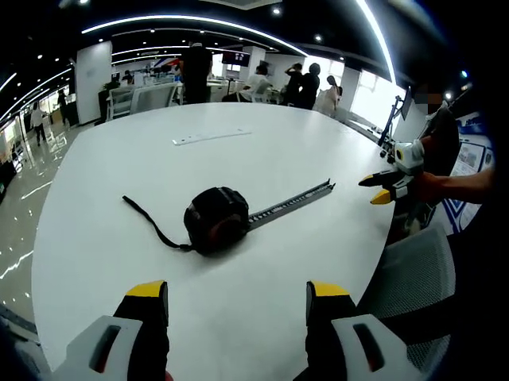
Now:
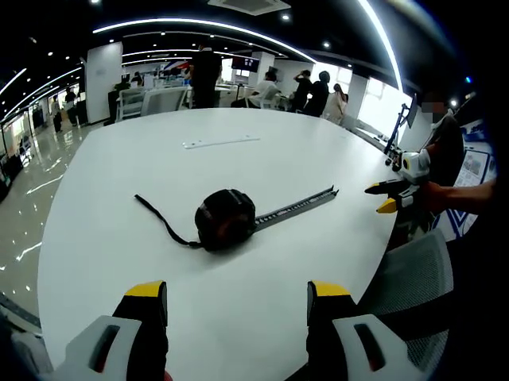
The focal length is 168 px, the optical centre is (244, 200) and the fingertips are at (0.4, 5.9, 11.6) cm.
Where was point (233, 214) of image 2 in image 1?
[225, 214]
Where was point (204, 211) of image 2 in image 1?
[193, 212]
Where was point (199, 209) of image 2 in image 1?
[187, 210]
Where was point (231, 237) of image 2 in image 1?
[223, 238]
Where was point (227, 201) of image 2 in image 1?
[218, 200]
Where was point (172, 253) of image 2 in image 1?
[163, 256]
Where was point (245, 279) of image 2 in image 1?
[241, 281]
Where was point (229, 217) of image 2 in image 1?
[220, 217]
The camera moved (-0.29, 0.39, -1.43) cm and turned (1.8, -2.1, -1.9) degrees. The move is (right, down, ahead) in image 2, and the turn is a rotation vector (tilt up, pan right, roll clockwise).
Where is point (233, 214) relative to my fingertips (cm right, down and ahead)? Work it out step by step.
In image 1: (225, 214)
Lens distortion: small
Without the rotation = (225, 214) rotated by (-1.8, 2.1, 1.9) degrees = (231, 219)
Shift in y = 219 - 214 = 5 px, too small to triangulate
Depth: about 20.9 cm
Right of the camera = (x - centre x) * depth / focal length = (233 - 244) * 20.9 / 168 = -1.4 cm
Down from the camera = (y - centre y) * depth / focal length = (214 - 200) * 20.9 / 168 = 1.7 cm
Offset = (right, down, depth) - fingertips = (-1.4, 1.7, 20.9) - (0.4, 5.9, 11.6) = (-1.8, -4.2, 9.3) cm
Between the fingers? no
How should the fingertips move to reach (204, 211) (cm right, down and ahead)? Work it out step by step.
In image 1: (193, 212)
Lens distortion: small
Without the rotation = (193, 212) rotated by (-1.8, 2.1, 1.9) degrees = (199, 216)
Shift in x = 199 - 204 = -5 px, too small to triangulate
Depth: about 20.9 cm
Right of the camera = (x - centre x) * depth / focal length = (204 - 244) * 20.9 / 168 = -5.0 cm
Down from the camera = (y - centre y) * depth / focal length = (211 - 200) * 20.9 / 168 = 1.4 cm
Offset = (right, down, depth) - fingertips = (-5.0, 1.4, 20.9) - (0.4, 5.9, 11.6) = (-5.4, -4.5, 9.3) cm
Between the fingers? no
